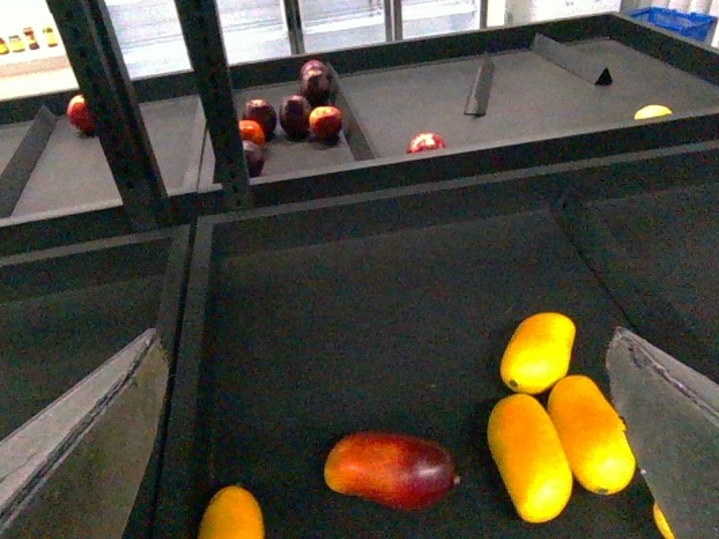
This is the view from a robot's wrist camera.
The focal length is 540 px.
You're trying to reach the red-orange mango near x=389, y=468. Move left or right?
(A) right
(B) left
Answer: A
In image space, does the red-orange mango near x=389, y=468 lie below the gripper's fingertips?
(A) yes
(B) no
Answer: A
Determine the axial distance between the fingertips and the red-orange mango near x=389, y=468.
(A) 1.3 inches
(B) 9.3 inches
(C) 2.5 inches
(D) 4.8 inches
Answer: B
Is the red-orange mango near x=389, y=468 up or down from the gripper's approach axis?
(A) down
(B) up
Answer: A
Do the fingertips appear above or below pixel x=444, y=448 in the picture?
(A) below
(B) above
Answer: B
